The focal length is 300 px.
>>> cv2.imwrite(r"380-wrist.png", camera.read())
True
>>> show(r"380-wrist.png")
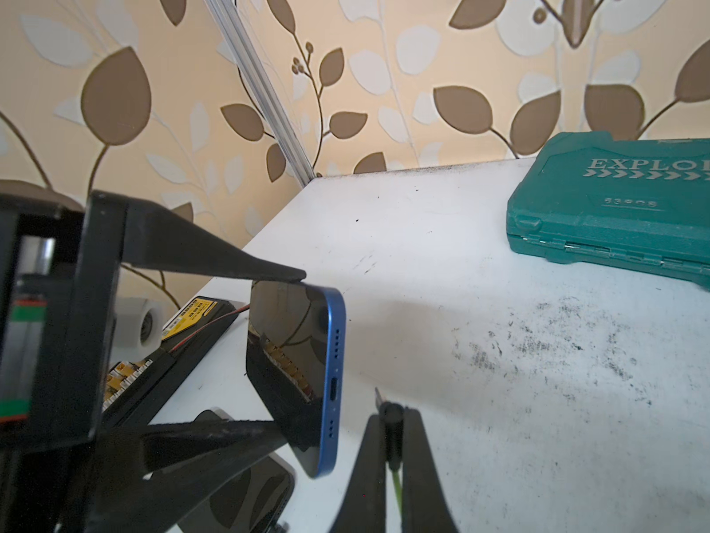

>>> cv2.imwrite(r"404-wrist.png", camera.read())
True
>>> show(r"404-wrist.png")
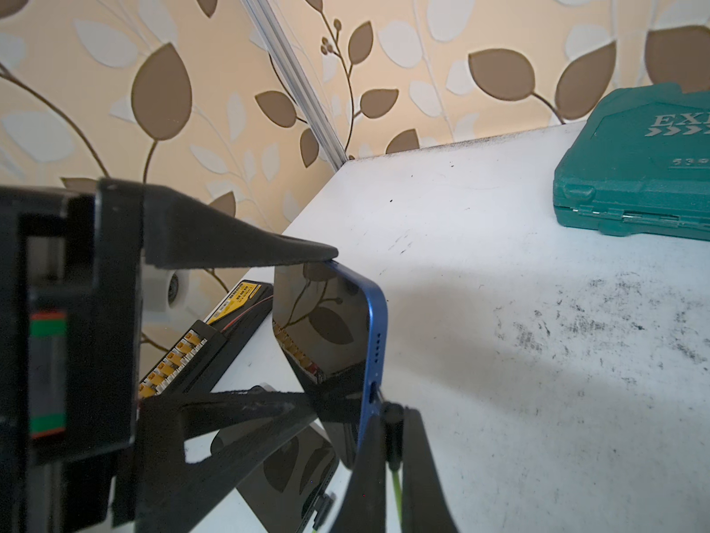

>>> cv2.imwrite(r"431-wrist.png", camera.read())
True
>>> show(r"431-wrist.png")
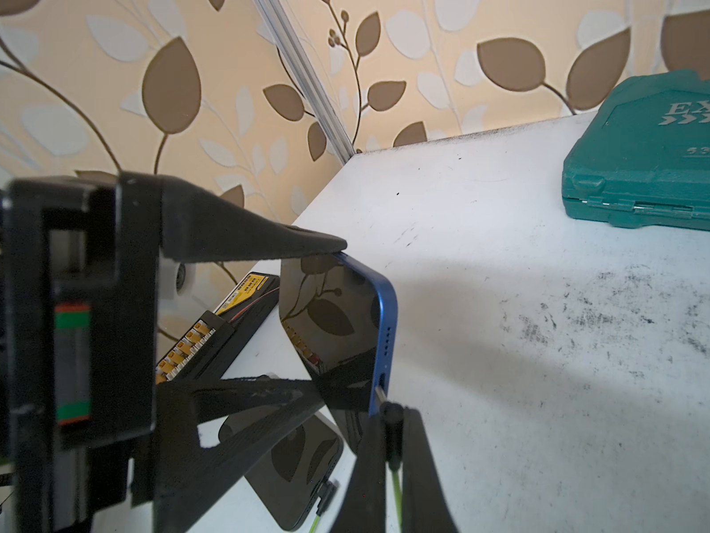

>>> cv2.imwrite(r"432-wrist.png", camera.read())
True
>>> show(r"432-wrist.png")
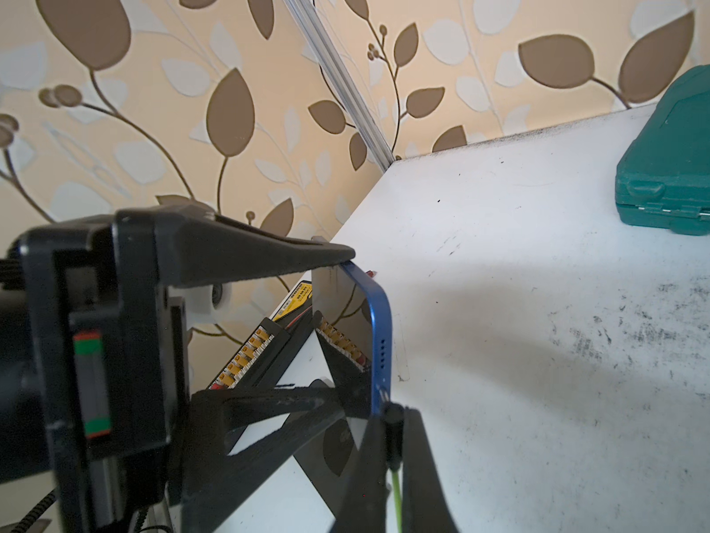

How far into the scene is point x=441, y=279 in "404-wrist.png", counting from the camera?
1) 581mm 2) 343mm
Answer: 2
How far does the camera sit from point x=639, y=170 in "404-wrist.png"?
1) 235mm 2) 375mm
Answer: 1
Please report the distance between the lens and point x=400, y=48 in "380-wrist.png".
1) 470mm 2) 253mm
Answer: 1
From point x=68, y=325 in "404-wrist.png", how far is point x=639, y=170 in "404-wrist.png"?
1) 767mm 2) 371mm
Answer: 2
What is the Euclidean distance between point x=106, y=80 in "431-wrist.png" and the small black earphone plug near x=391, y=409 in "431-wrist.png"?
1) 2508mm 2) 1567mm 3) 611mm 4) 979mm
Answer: 3
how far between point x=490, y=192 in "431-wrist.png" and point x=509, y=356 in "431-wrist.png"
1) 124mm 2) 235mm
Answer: 2
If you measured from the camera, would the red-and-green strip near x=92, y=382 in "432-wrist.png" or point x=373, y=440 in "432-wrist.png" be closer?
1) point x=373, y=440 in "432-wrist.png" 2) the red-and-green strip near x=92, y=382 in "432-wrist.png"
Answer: 1
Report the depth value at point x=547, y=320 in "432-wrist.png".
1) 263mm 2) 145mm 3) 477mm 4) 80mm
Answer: 1
